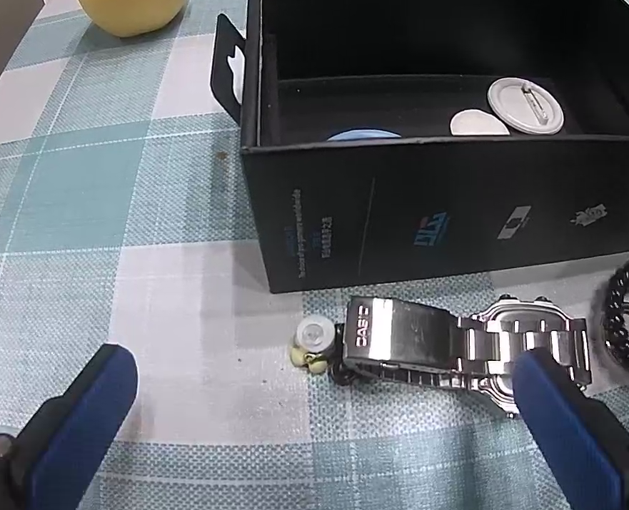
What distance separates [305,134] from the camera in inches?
7.34

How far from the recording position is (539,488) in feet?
0.379

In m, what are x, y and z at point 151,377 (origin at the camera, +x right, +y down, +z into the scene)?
(-0.055, 0.042, 0.137)

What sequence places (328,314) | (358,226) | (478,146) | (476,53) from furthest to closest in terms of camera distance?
(476,53), (328,314), (358,226), (478,146)

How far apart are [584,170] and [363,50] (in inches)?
4.97

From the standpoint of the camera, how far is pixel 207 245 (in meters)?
0.162

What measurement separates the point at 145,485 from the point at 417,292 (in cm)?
11.3

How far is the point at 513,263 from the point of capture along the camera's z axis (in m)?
0.151

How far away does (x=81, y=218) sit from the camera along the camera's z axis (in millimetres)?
168

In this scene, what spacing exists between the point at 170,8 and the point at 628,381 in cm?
29.6

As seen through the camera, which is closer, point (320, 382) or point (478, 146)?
point (478, 146)

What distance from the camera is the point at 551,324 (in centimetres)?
12.8

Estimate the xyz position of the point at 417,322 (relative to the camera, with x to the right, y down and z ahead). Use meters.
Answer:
(0.029, 0.019, 0.122)

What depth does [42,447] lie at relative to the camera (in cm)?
6.7

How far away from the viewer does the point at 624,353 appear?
0.127 meters

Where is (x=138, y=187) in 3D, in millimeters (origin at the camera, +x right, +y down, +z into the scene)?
(-75, -28, 176)

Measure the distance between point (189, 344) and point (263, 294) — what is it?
3.1cm

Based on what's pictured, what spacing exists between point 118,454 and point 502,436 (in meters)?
0.125

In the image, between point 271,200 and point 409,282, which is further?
point 409,282

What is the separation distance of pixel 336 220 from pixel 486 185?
0.135 ft

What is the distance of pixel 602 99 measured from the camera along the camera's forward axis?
174mm

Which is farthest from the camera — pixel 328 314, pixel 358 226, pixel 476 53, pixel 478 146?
pixel 476 53

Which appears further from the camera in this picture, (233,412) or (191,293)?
(191,293)
